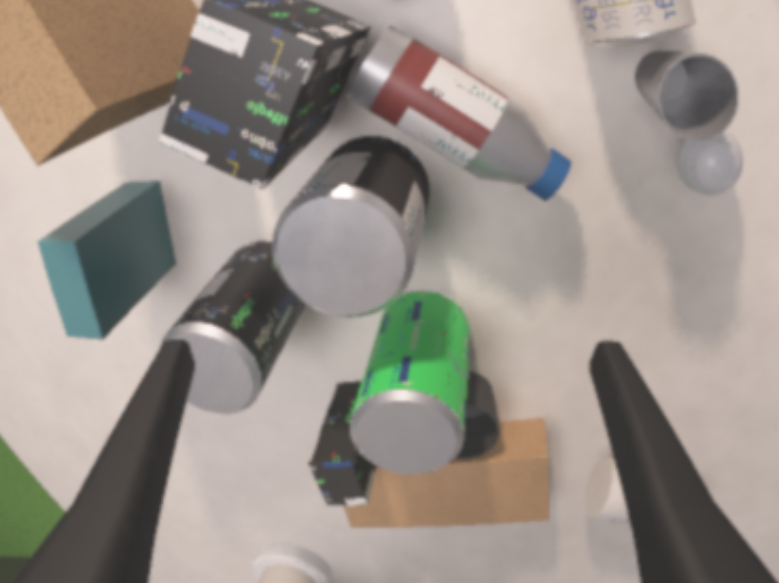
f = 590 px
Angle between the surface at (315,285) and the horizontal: 0°
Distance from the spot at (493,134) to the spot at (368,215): 89 millimeters
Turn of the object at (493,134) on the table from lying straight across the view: 31°
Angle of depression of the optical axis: 60°
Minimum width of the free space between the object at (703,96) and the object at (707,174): 13 millimeters
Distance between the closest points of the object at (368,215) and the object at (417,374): 42 millimeters
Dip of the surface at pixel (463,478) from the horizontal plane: 0°
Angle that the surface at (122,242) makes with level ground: 90°
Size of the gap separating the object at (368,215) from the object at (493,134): 14 millimeters
